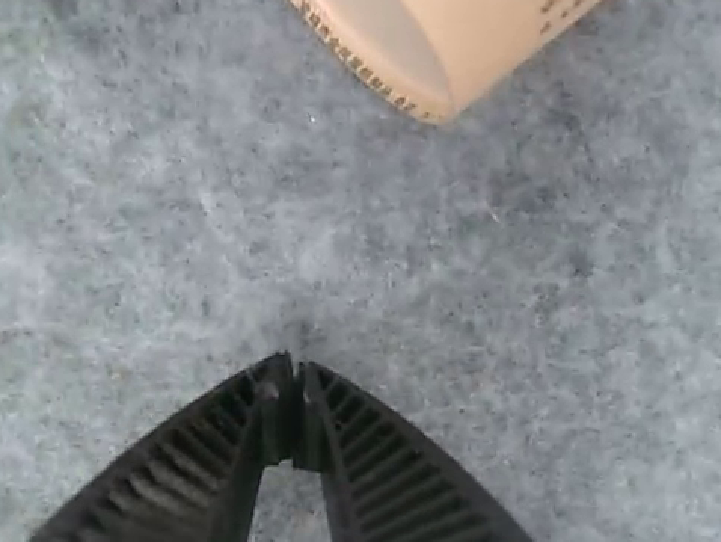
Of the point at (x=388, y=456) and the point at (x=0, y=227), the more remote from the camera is the point at (x=0, y=227).
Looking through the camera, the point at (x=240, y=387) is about 12 cm away.
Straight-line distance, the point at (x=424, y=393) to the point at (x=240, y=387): 4 cm.
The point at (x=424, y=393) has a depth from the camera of 14 cm.
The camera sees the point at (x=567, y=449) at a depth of 14 cm.
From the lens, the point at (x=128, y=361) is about 13 cm away.
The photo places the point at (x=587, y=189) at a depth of 15 cm.
